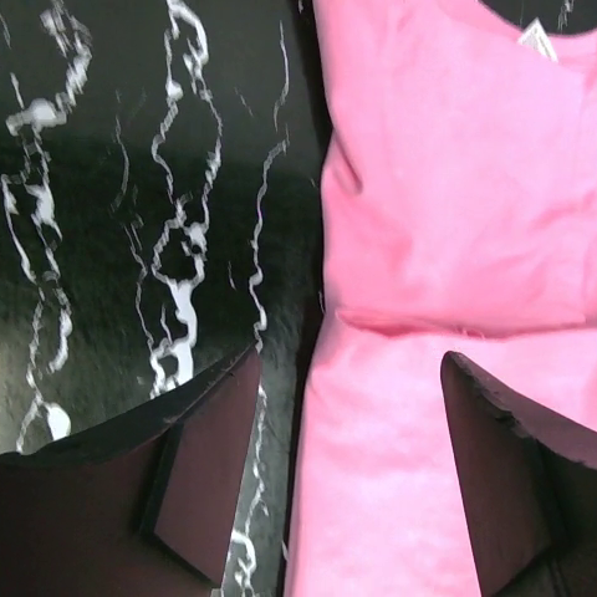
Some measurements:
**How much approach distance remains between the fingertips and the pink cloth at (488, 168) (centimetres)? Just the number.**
18.0

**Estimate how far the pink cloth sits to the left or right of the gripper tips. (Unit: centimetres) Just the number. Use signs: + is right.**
8.4

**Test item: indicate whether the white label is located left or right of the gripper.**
right

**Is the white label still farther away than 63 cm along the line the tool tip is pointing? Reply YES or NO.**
NO

